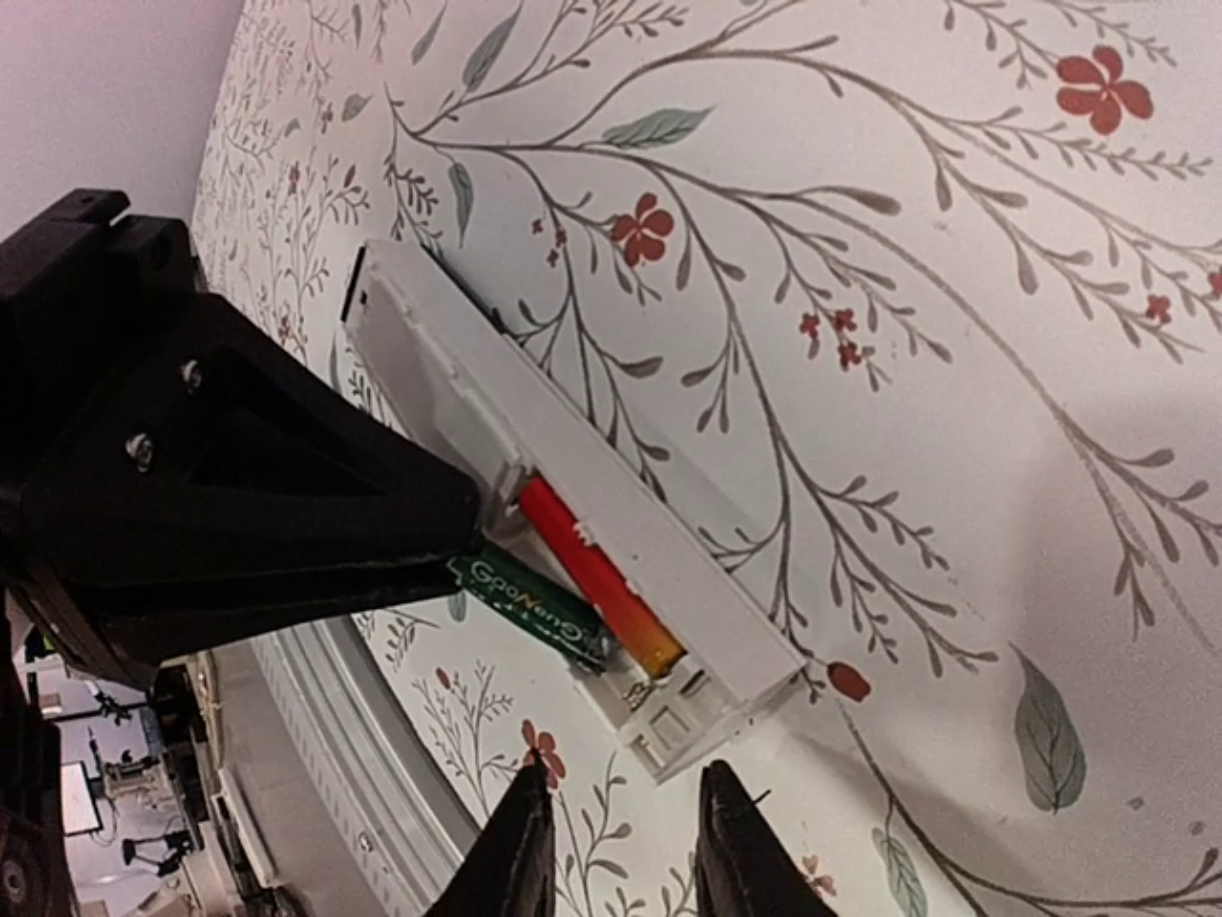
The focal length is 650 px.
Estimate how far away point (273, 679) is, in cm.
34.4
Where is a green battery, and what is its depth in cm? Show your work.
Position in the image: (524, 597)
Endpoints: (463, 556), (606, 649)
Size in the image = √((606 − 463)² + (649 − 556)²) = 171 px
Actual size ≈ 3.1 cm
Depth = focal length × actual size ÷ size in the image = 650 × 3.1 ÷ 171 = 11.8 cm
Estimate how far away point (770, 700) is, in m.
0.110
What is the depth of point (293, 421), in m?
0.122
